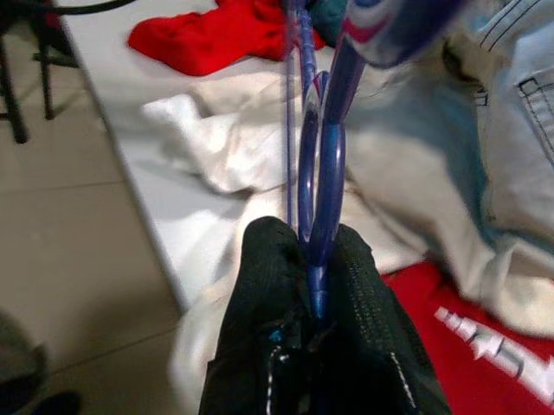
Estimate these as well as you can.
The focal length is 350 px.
### The point at column 189, row 301 closer than 90 millimeters to the lens? True or false?
False.

### The point at column 203, row 146 closer than 200 millimeters to the lens? True or false?
False.

### The point at column 230, row 194 closer than 700 millimeters to the lens? True or false?
True.

### The point at column 369, row 292 closer than 30 millimeters to the lens? True or false?
False.

### The point at column 496, row 290 closer than 500 millimeters to the lens? True or false?
True.

### The point at column 179, row 172 closer than 600 millimeters to the lens? True or false?
True.

### I'd like the distance from the camera to the point at column 541, row 260. [millimetres] Roughly is fine.
209 millimeters.

### What's the straight distance from the point at column 179, row 172 over to the point at column 203, row 146? [millimetres] Roughly is fine.
36 millimeters.

